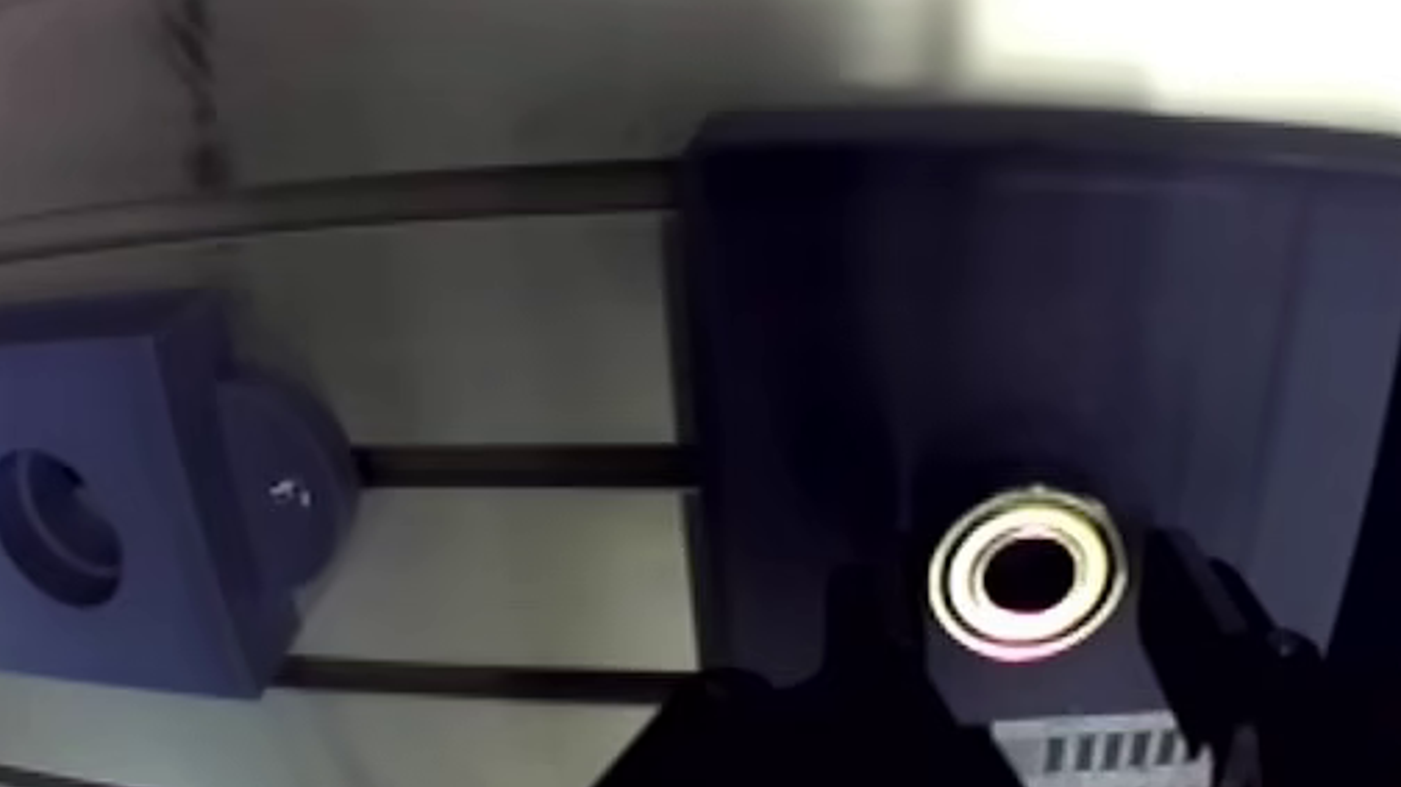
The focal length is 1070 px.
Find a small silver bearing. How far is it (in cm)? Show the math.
Position in the image: (1029, 574)
Endpoints: (937, 619), (1116, 530)
Size in pixels = √((1116 − 937)² + (619 − 530)²) = 200 px
Physical size ≈ 3.4 cm
Distance from the camera = focal length × physical size / size in pixels = 1070 × 3.4 / 200 = 18.2 cm
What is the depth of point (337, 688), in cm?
21.0
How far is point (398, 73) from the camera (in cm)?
15.1
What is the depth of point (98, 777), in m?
0.224
